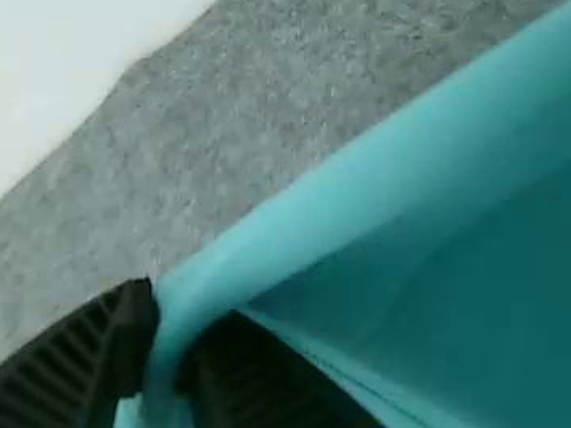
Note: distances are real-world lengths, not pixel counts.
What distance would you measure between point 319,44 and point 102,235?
6.11 inches

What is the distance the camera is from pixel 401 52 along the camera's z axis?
13.03 inches

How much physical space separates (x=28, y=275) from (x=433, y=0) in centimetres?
26.5

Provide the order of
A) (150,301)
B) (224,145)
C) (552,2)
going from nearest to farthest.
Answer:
(150,301) → (552,2) → (224,145)

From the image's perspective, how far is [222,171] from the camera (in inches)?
14.27

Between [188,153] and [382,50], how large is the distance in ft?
0.365

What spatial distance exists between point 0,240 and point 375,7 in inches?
10.26

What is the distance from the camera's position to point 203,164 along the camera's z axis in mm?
370

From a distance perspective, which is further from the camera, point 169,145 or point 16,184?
point 16,184

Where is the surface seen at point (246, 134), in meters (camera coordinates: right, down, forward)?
(-0.019, -0.040, 0.361)

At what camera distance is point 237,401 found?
0.338 feet

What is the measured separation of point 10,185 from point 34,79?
0.271 ft

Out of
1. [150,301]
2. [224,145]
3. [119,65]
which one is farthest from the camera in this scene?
[119,65]

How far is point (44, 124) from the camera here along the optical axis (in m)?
0.414

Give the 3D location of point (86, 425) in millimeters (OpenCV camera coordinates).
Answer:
(-26, 28, 95)

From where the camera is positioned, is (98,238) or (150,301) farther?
(98,238)

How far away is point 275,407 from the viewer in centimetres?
10.1

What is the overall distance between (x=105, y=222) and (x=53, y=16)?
114 mm

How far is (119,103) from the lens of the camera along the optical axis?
1.347 ft

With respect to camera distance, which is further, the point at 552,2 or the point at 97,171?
the point at 97,171

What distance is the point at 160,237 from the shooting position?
37.1 centimetres

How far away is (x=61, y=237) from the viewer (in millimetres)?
407

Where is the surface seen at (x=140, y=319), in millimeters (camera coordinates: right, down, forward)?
(-24, 18, 120)
